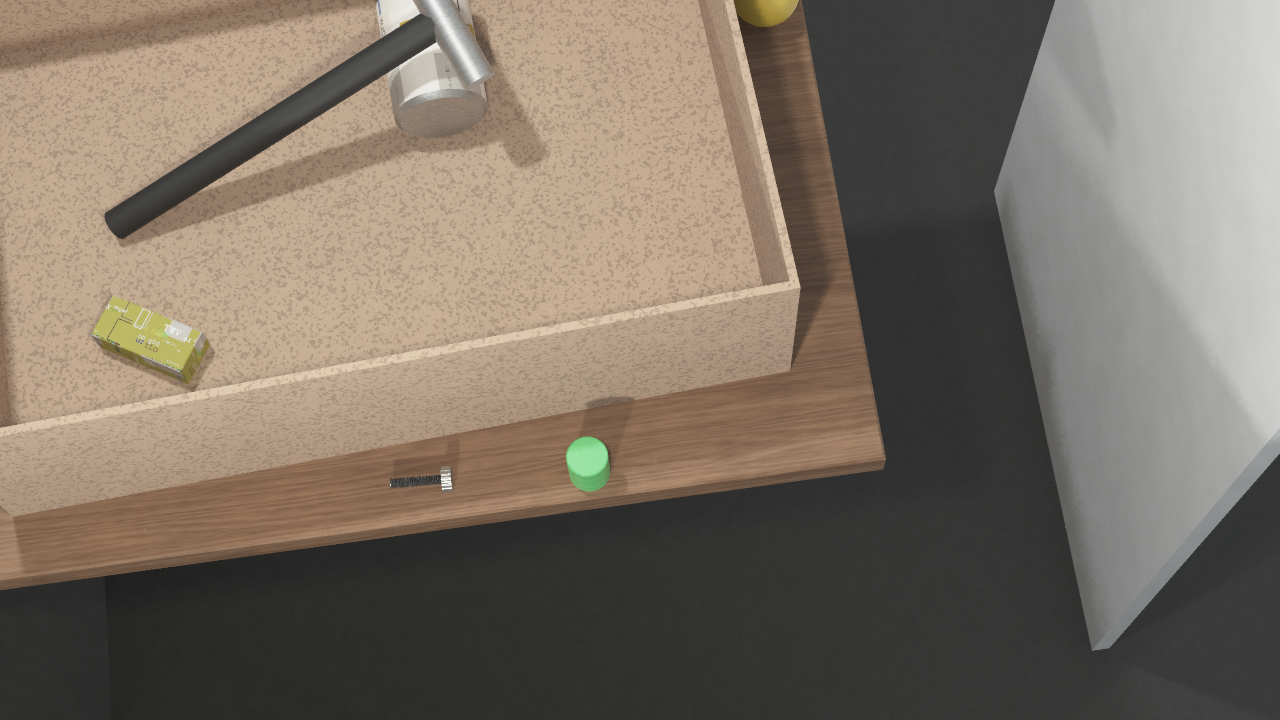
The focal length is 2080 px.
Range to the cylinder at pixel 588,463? About 5.0 feet from the camera.
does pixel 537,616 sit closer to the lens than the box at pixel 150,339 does No.
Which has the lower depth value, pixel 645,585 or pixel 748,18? Pretty sure it's pixel 748,18.
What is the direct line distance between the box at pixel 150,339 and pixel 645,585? They're about 3.1 feet apart.
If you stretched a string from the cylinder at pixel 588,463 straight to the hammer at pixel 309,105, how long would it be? It's about 1.1 feet.
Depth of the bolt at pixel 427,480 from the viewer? Approximately 5.1 feet.
